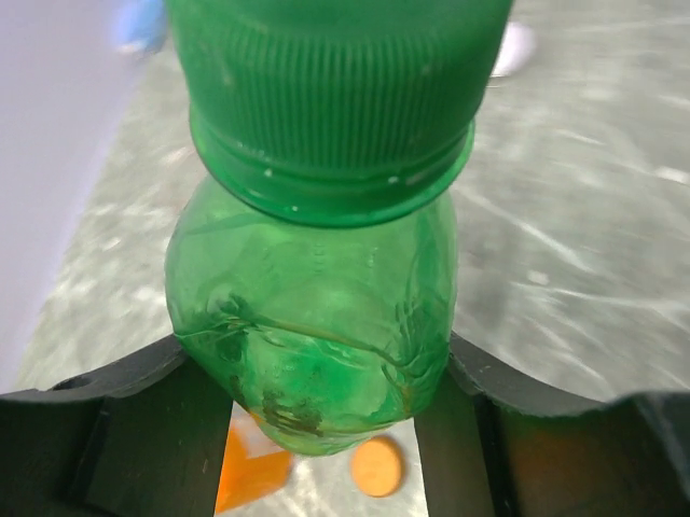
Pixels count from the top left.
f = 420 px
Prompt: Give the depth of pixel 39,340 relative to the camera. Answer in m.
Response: approx. 0.541 m

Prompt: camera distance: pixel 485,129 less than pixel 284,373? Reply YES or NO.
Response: NO

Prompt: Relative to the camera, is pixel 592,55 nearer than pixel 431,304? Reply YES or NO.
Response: NO

